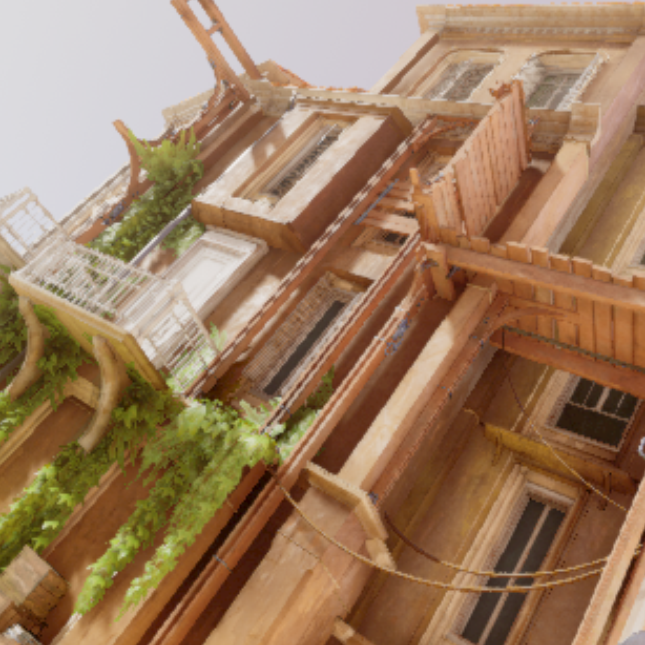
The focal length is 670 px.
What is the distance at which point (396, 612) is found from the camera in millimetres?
9947

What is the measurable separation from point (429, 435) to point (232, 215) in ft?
19.6

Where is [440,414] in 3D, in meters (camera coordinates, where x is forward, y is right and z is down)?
(10.91, 1.80, 1.38)

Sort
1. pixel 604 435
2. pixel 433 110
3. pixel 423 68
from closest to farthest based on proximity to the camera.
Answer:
pixel 604 435 < pixel 433 110 < pixel 423 68

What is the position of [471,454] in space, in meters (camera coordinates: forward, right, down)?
(11.19, 2.33, 2.04)

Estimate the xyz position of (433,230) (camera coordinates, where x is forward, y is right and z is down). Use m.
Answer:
(10.67, 1.73, -1.51)

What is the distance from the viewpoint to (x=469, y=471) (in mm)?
11004

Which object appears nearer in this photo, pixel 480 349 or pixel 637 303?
pixel 637 303

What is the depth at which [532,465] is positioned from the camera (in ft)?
35.2

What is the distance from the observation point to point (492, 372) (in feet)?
38.6

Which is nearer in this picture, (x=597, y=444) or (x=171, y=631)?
(x=171, y=631)

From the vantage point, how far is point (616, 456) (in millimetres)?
10525

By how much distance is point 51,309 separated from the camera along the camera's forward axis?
11.0 metres

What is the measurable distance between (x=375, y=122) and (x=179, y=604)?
10.1 metres

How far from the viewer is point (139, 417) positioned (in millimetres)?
10628

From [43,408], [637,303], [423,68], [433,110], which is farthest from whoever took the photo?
[423,68]

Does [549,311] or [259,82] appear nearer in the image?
[549,311]

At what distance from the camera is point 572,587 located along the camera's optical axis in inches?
370

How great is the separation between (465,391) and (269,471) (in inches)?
149

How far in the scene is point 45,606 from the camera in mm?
9293

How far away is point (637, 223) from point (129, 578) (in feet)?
36.3

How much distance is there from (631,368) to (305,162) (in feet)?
26.0

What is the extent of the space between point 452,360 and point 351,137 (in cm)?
612
